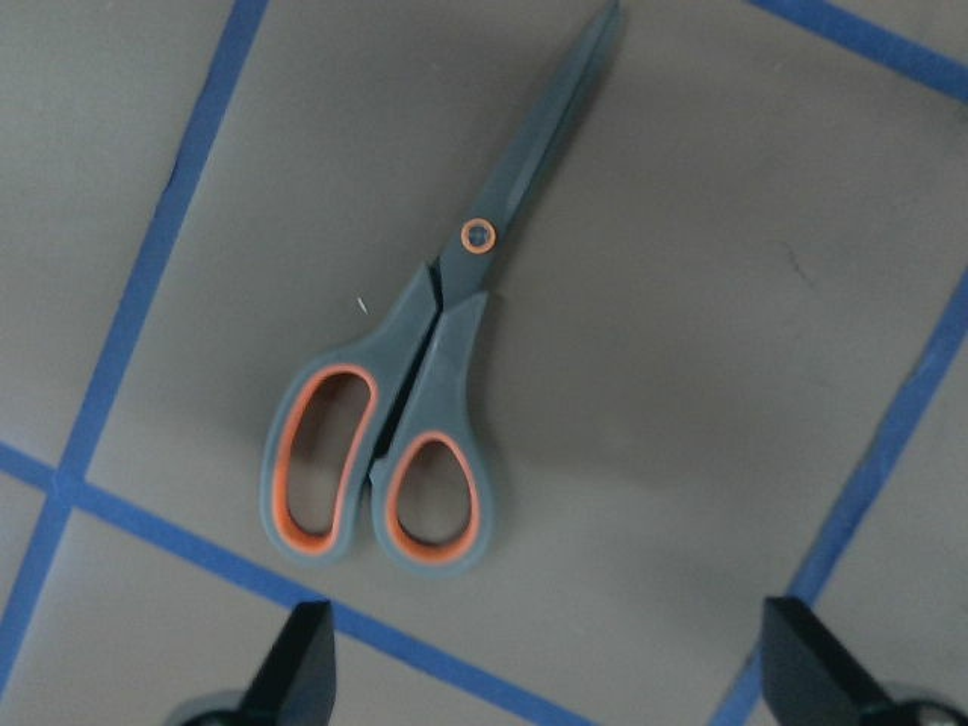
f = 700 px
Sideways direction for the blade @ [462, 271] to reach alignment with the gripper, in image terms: right.
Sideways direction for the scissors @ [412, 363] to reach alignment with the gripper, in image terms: right.
